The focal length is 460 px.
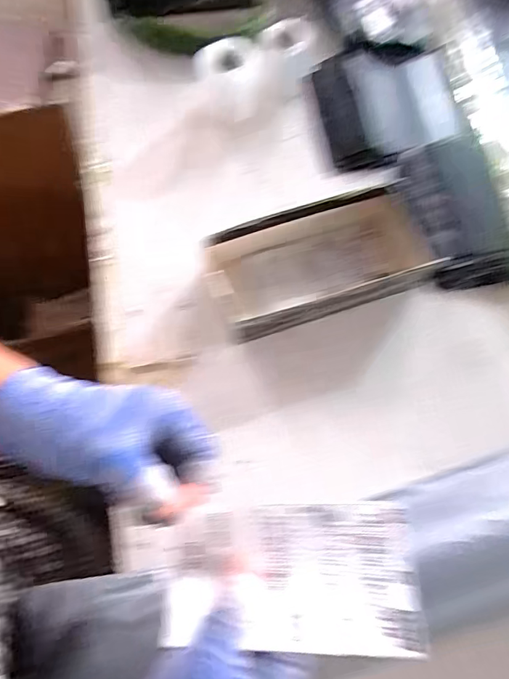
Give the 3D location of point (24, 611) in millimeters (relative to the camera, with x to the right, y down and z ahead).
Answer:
(-163, 193, 329)

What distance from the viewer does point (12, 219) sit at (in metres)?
1.003

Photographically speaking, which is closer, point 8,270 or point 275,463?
point 275,463

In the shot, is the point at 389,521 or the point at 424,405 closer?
the point at 389,521

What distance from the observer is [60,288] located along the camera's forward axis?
1207 mm

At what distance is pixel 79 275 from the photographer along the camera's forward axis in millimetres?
1176

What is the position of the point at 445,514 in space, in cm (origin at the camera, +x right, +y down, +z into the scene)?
(15.1, 13.9, 36.7)

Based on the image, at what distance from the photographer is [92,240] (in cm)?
50.9

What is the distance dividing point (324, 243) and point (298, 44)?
0.243m

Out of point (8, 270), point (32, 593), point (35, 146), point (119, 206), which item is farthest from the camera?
point (8, 270)

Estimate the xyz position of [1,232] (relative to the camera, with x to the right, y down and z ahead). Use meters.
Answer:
(-0.563, -0.238, 1.031)

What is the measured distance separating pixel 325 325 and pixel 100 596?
1.014 feet

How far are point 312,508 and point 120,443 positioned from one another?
119 millimetres

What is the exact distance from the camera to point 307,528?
0.272 meters

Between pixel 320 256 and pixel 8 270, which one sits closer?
pixel 320 256

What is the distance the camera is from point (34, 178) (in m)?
0.918

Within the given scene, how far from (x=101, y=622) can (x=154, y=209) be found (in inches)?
15.89

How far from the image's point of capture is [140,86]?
0.588m

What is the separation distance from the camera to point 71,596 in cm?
34.0

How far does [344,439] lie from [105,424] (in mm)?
248

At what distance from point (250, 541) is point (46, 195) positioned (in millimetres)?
901

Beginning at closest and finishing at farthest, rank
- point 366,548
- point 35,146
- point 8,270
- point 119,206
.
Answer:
point 366,548 < point 119,206 < point 35,146 < point 8,270

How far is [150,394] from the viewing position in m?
0.302
